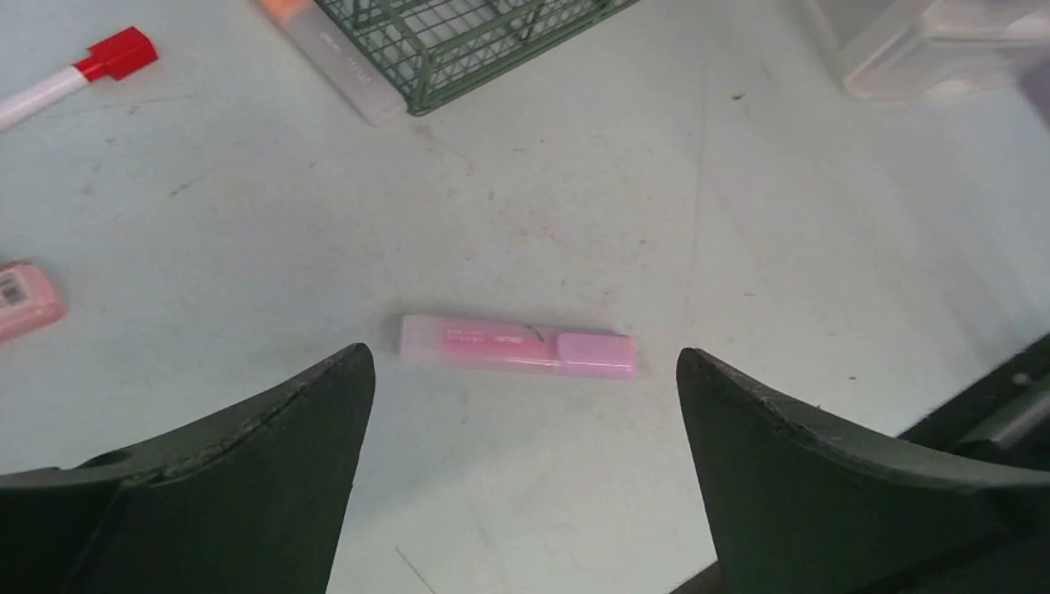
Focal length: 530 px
Horizontally in the image, is the red-capped marker at x=125, y=52 on the left or the right of the organizer at x=446, y=48? left
To reach the pink highlighter at x=442, y=340, which way would the red-capped marker at x=125, y=52 need to slide across the image, right or left? right
Does the width of the pink highlighter at x=442, y=340 fall short of 0.009m? no
From the red-capped marker at x=125, y=52, which vertical direction in the image leads to the pink highlighter at x=442, y=340? Say up or down. down
which way does the pink highlighter at x=442, y=340 move in the image to get to the organizer at x=446, y=48, up or down? up
